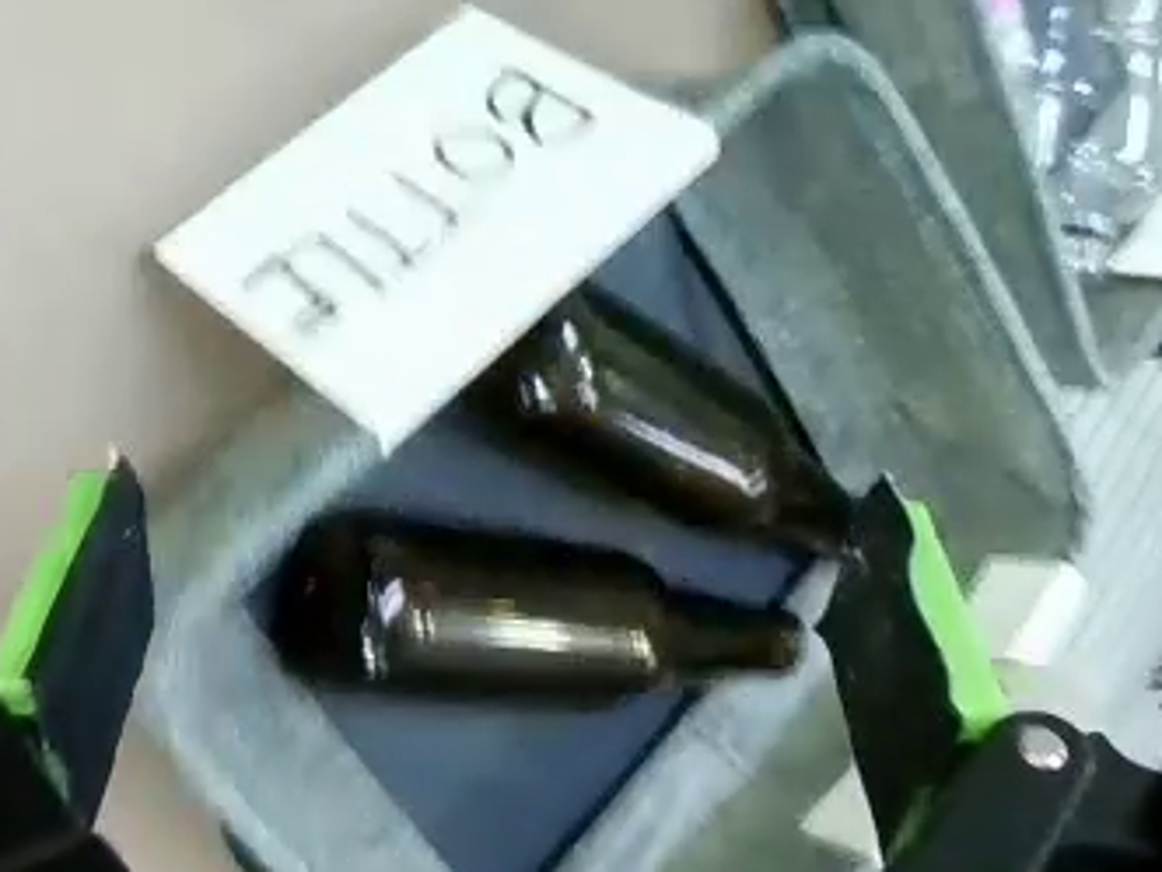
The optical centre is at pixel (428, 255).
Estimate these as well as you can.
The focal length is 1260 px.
Can you work out the 3D position of the brown bottle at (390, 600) relative to the camera? Please use x right, y down, z forward and give the numbers in millimetres.
[-9, 85, 299]
